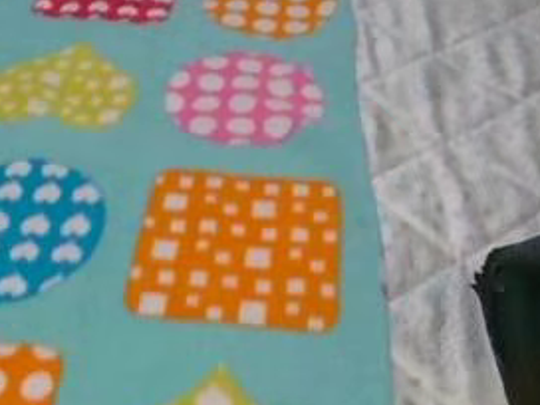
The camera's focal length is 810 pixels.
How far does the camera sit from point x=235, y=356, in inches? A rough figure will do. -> Around 19 in
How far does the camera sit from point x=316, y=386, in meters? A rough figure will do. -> Around 0.48 m
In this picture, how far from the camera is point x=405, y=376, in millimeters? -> Around 495 mm
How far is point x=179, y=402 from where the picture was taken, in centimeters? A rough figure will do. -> Around 46 cm
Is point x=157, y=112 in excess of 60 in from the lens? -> No
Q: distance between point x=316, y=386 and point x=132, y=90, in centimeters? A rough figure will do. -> Around 32 cm
